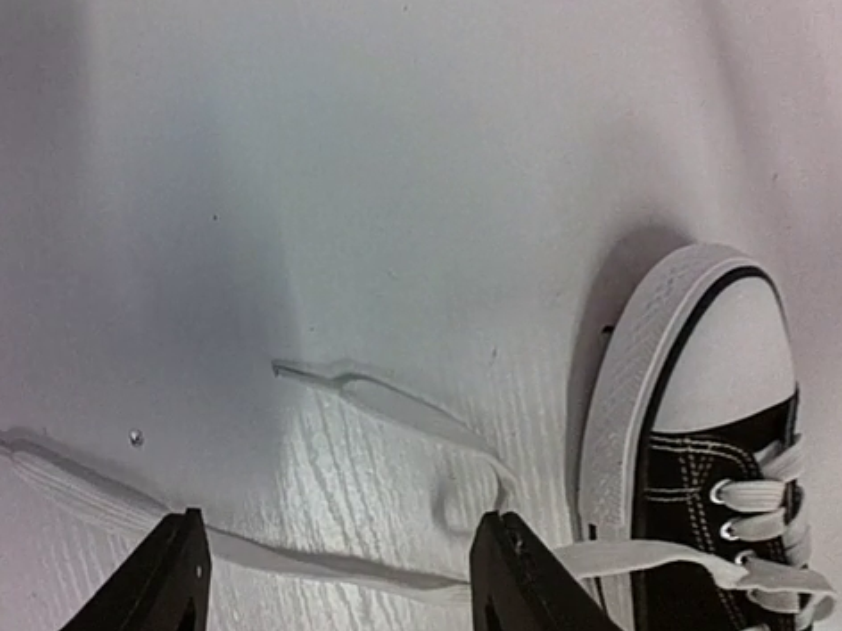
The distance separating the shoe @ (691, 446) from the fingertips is 125 millimeters.
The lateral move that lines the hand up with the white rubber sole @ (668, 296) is 100 millimeters to the right.
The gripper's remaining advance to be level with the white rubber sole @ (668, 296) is 85 millimeters.
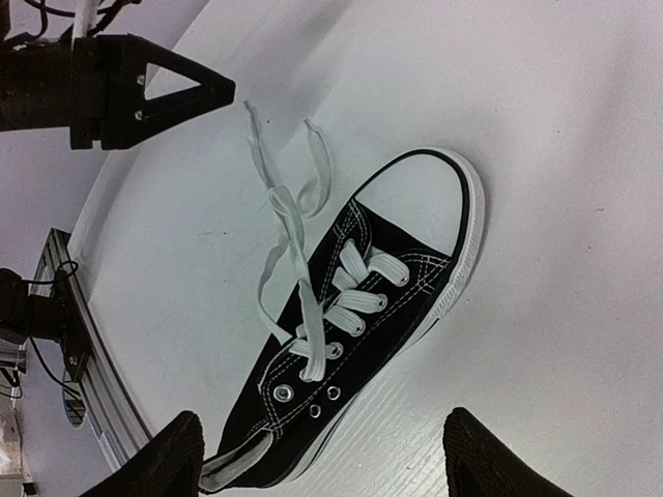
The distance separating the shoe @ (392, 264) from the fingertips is 93 millimeters.
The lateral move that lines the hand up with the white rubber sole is 64 millimeters to the right.
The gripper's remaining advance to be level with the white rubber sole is 87 millimeters.
